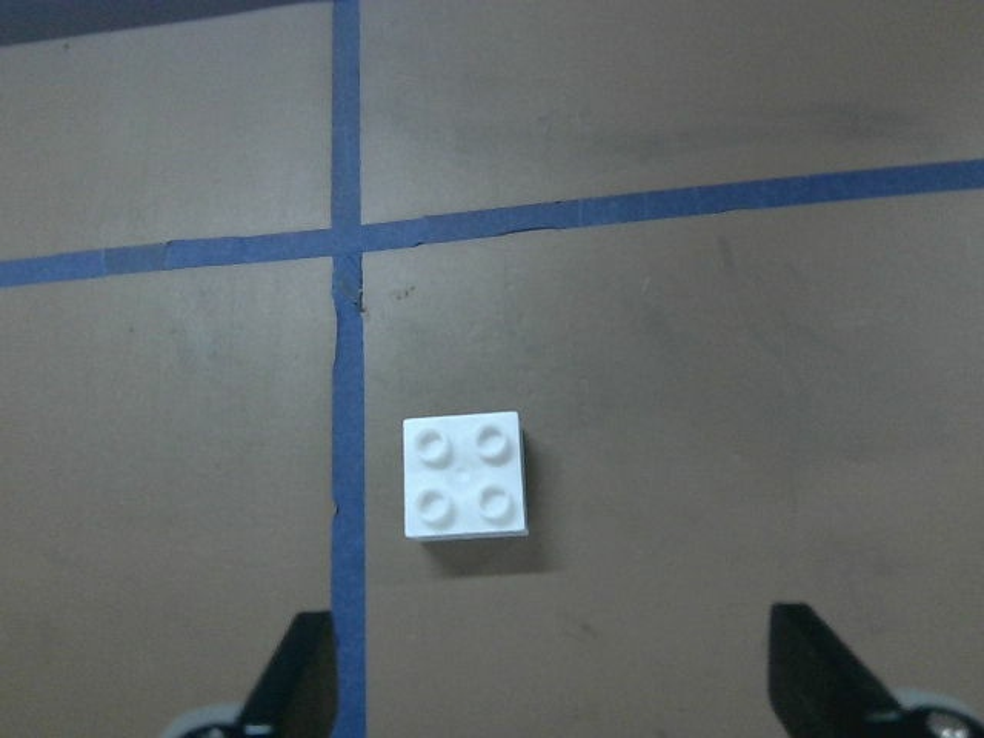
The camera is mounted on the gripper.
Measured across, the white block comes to 0.03 meters.
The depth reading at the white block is 0.19 meters.
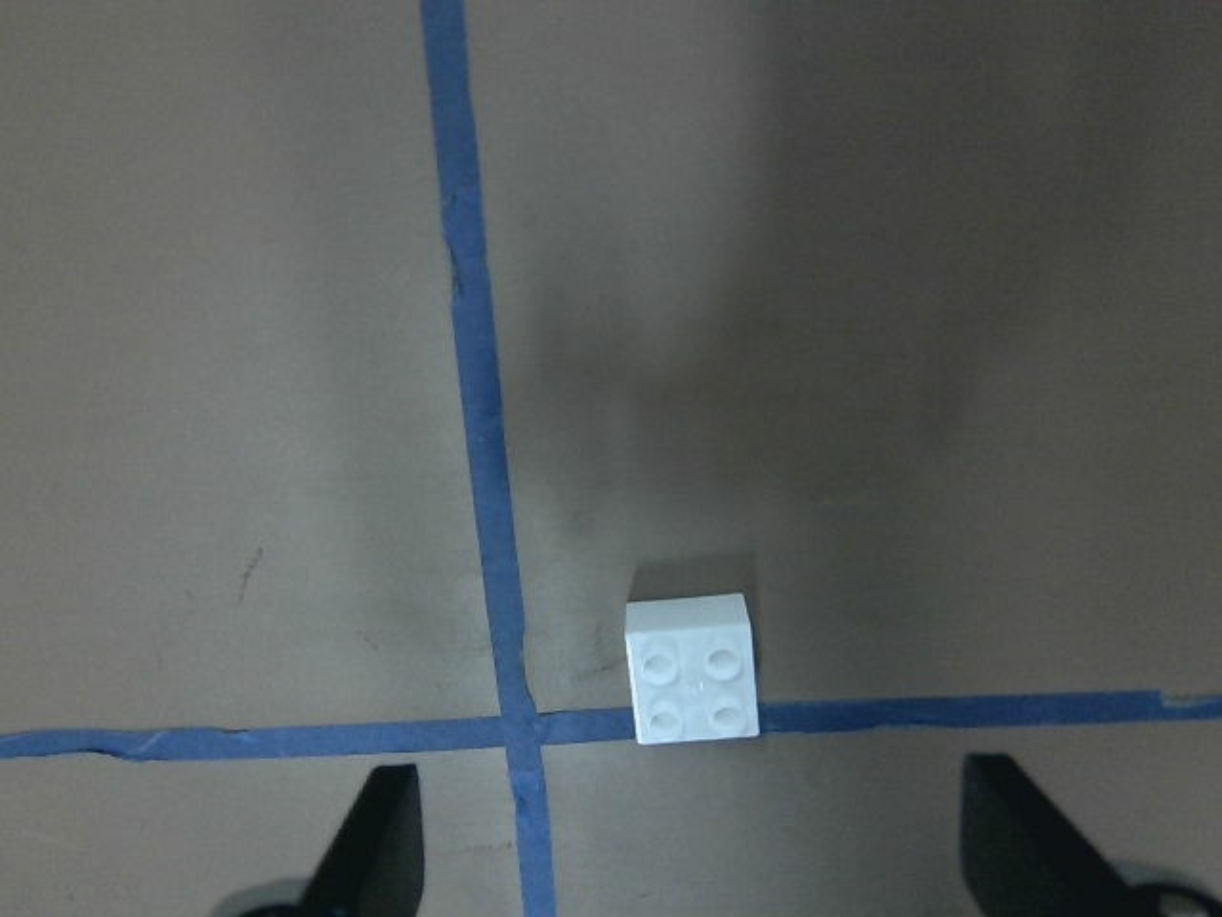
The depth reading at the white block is 0.22 meters.
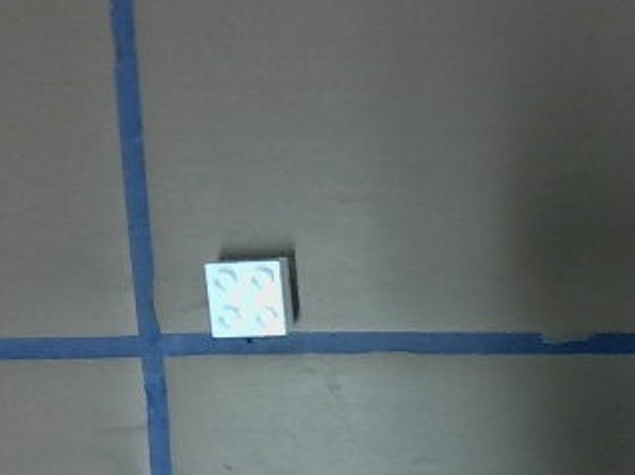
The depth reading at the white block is 0.40 meters.
